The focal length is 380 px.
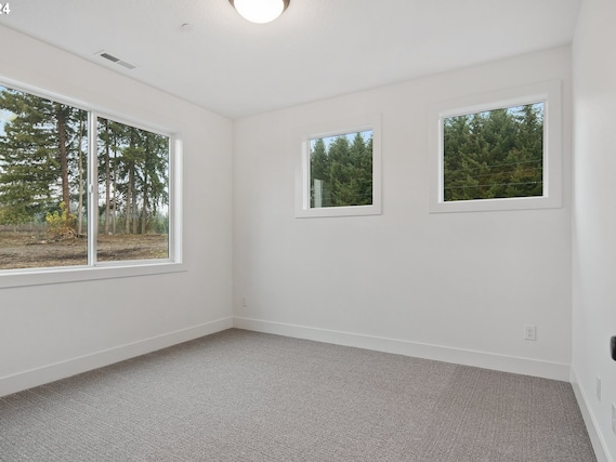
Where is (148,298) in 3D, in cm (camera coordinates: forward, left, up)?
(382, 161, -68)

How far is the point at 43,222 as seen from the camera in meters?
3.12

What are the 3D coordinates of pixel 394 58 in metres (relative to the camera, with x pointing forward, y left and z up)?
(3.28, -0.75, 1.49)

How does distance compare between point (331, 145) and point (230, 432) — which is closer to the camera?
point (230, 432)

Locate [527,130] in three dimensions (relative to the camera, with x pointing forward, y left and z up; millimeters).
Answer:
(3284, -1906, 874)

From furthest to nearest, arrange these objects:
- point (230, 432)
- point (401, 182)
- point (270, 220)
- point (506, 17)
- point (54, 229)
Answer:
point (270, 220) > point (401, 182) > point (54, 229) > point (506, 17) > point (230, 432)

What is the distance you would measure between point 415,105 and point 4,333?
12.9 ft

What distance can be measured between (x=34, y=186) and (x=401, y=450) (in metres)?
3.30

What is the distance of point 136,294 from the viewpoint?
12.1ft

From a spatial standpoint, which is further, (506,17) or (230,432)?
(506,17)

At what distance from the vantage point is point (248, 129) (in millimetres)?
4831

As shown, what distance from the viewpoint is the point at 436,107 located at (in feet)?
11.7

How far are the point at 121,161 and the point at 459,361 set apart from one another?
375 centimetres

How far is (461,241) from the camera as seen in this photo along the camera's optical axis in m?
3.46

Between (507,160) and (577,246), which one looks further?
(507,160)

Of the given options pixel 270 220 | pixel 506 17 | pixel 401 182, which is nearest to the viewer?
pixel 506 17

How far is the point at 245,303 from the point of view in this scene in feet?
15.7

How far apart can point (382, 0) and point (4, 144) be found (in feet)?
9.77

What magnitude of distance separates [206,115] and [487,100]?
10.1ft

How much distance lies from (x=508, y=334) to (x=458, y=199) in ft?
4.14

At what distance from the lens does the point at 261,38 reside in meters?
2.94

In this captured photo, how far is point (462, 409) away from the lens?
2.53m

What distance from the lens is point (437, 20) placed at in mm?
2695
